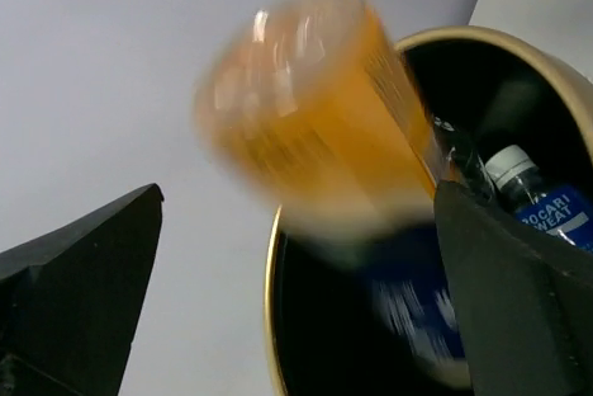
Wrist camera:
- distance from camera to the bin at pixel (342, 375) (inches): 12
- the blue label at pixel (561, 215) side relative to gripper (left/right): right
- remaining stroke from the gripper tips to the blue label at pixel (561, 215) (inches): 3
- lateral correction for the bin: right
